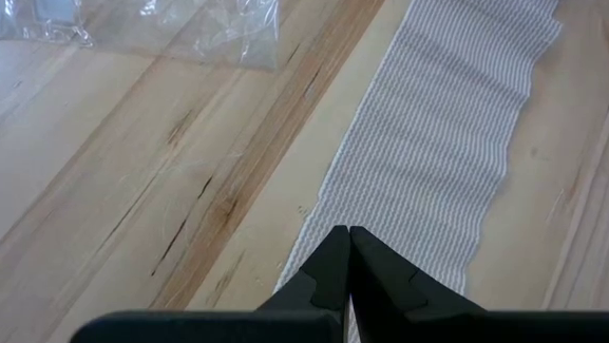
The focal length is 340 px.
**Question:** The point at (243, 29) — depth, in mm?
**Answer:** About 215 mm from the camera.

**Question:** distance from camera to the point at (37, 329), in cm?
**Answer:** Somewhere near 16.3 cm.

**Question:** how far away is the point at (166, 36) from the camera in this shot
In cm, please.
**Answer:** 20.6 cm.

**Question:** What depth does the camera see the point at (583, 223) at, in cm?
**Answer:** Maybe 21.9 cm.

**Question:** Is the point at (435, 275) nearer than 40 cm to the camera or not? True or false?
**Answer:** True

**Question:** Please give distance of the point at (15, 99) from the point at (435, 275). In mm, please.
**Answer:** That's roughly 251 mm.

